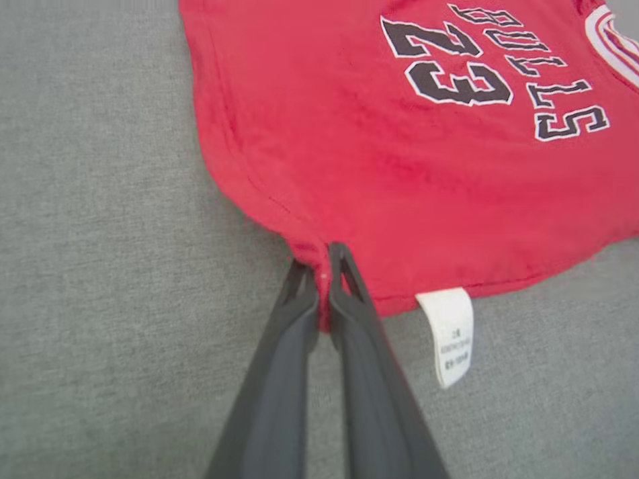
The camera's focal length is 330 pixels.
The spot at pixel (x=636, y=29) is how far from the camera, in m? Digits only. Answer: 0.322
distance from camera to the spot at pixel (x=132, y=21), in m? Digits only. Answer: 0.211
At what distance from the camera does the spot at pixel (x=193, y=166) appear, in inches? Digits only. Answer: 6.8
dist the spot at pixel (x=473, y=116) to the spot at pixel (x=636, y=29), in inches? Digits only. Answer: 12.1
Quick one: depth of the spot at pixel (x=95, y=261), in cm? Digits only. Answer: 14.9
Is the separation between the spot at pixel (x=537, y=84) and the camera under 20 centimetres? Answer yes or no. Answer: no
